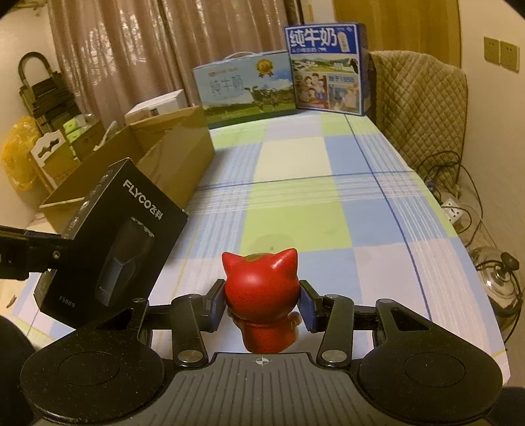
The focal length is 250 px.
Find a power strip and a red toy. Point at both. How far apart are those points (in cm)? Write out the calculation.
Power strip: at (451, 209), depth ≈ 61.3 cm
Red toy: at (261, 287), depth ≈ 11.3 cm
Gap in the image plane ≈ 61.0 cm
Depth gap = 61.3 - 11.3 = 50.0 cm
Straight-line distance = √(gap in the image plane² + depth gap²) = √(61.0² + 50.0²) = 78.9 cm
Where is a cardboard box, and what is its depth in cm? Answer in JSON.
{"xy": [248, 87], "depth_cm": 61.5}
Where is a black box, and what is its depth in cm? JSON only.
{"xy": [126, 226], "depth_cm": 15.4}
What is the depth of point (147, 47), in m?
1.193
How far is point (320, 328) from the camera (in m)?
0.094
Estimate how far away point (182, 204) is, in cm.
41.2
